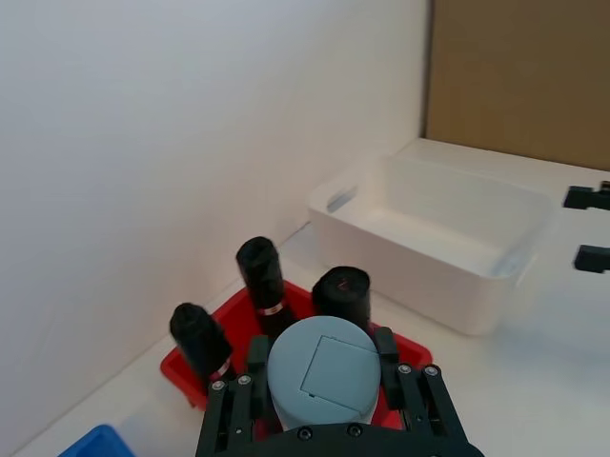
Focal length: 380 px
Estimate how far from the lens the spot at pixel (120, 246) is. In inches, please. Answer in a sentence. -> Along the camera's viewing axis, the spot at pixel (120, 246) is 17.1 inches out.
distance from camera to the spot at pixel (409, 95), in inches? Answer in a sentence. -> Looking through the camera, the spot at pixel (409, 95) is about 33.8 inches away.
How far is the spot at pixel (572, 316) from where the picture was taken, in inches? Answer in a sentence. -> From the lens, the spot at pixel (572, 316) is about 18.5 inches away.
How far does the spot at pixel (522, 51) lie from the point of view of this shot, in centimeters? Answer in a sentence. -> The distance from the camera to the spot at pixel (522, 51) is 71.7 centimeters.
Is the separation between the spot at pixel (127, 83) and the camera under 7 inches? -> no
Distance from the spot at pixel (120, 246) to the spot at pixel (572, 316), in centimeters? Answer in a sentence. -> The distance from the spot at pixel (572, 316) to the spot at pixel (120, 246) is 56.0 centimeters.
